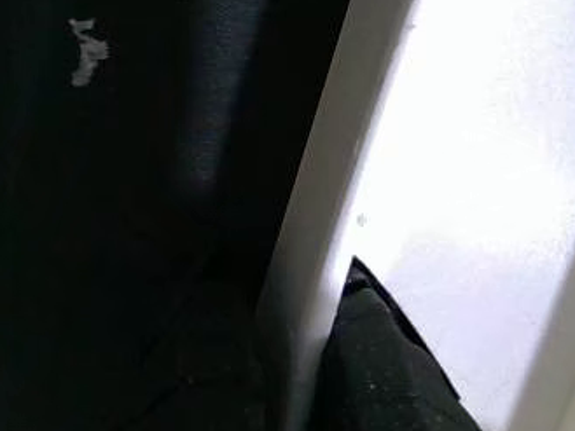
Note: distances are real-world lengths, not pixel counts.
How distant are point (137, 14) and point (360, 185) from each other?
0.044 metres

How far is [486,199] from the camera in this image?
0.383 ft

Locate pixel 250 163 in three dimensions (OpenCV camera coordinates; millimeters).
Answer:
(-5, -8, 103)

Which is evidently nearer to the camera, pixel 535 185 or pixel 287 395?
pixel 287 395

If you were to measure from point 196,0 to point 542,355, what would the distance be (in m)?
0.087

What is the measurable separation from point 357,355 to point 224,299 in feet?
0.052

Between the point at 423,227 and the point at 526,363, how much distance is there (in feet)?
0.119

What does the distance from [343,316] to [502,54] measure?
5.5 cm

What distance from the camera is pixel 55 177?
0.098m

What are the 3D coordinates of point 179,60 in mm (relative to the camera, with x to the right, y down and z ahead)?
(-15, -22, 98)

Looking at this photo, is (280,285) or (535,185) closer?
(280,285)

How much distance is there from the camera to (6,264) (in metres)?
0.101

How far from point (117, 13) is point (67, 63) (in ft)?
0.033

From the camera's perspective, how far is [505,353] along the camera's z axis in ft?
0.421

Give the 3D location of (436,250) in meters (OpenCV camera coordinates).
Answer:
(0.023, 0.006, 0.116)

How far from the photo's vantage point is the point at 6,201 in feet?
0.323

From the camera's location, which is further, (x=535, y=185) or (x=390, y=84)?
(x=535, y=185)

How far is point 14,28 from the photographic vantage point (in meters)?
0.093

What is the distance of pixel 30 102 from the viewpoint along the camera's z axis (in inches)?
3.77

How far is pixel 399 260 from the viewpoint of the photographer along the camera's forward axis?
11.3cm

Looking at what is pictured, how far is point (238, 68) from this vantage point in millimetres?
99
